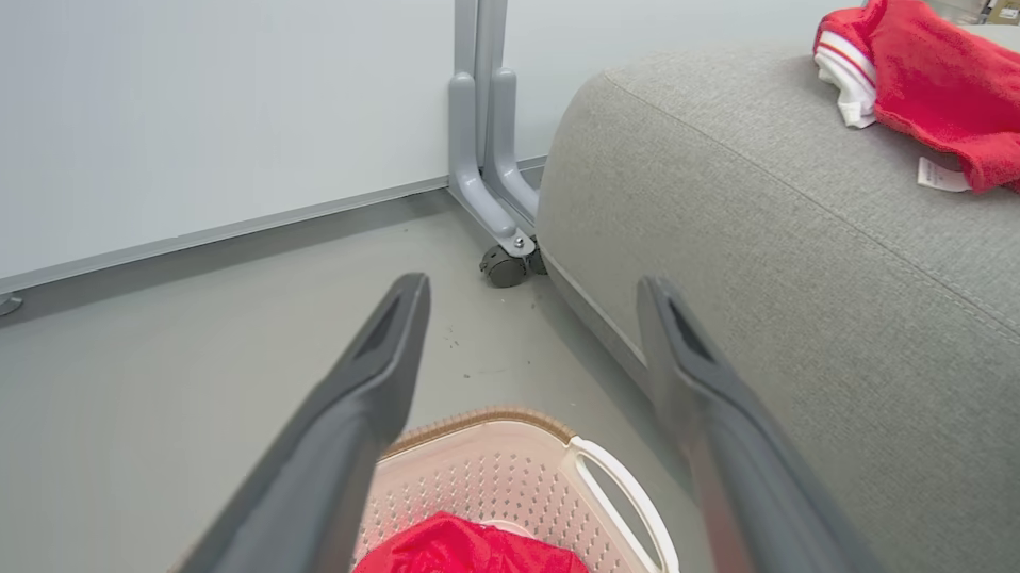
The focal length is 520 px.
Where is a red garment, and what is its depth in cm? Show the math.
Pixel: (970, 95)
Opposite edges: (923, 141), (995, 43)
Apparent size = √((995 - 923)² + (141 - 43)²) = 122 px
True size ≈ 7.8 cm
Distance = focal length · true size / apparent size = 520 · 7.8 / 122 = 33.2 cm
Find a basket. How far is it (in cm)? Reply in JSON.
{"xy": [492, 468], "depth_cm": 43.1}
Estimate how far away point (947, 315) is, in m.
0.30
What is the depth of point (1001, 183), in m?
0.32
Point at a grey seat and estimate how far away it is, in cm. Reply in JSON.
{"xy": [956, 331], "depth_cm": 29.2}
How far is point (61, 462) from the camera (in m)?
0.48
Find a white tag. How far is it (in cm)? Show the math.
Pixel: (937, 177)
Opposite edges: (918, 169), (968, 189)
Apparent size = √((968 - 918)² + (189 - 169)²) = 54 px
True size ≈ 3.3 cm
Distance = focal length · true size / apparent size = 520 · 3.3 / 54 = 31.8 cm
